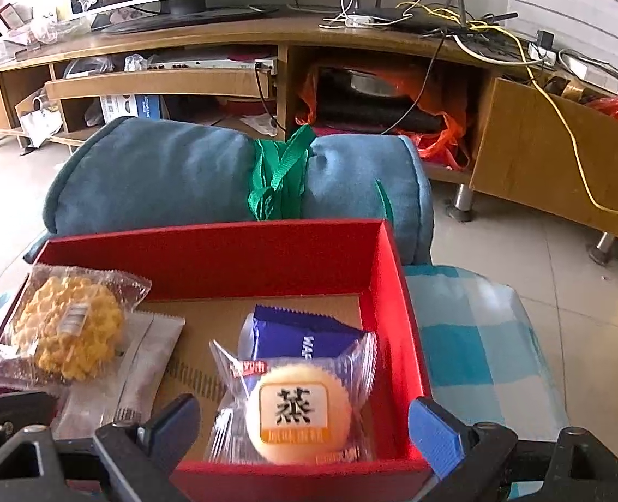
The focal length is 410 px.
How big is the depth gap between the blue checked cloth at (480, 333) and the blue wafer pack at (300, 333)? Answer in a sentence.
It's 40 millimeters farther away.
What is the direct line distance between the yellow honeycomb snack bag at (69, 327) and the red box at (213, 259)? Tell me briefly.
Somewhere around 122 millimeters.
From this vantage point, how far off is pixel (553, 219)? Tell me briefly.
910 millimeters.
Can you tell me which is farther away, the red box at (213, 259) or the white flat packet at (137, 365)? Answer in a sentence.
The red box is farther.
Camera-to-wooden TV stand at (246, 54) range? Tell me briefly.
About 757 millimeters from the camera.
